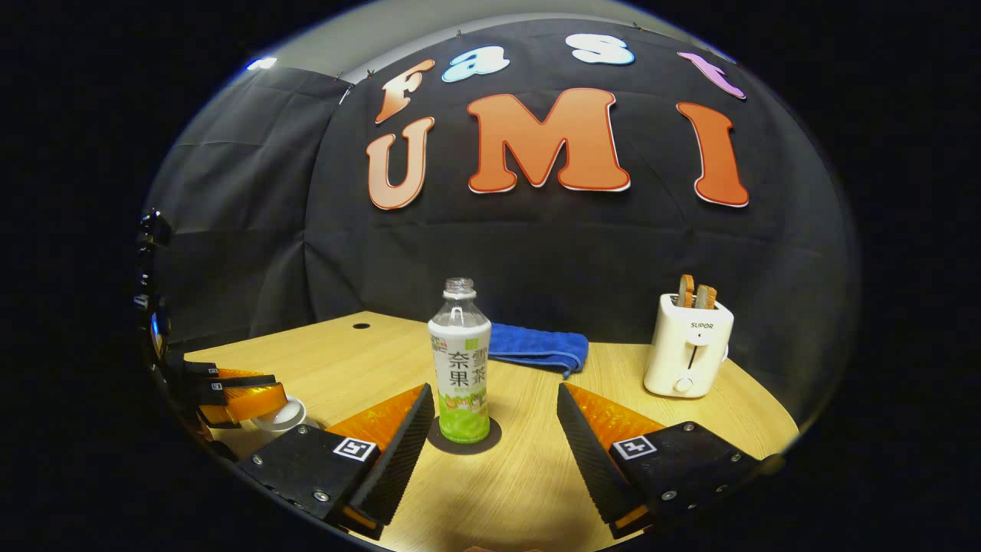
1. width of the bottle?
The real width of the bottle is roughly 4.8 cm.
2. how far away is the bottle from the camera in this shot
The distance from the camera to the bottle is 20.1 cm.
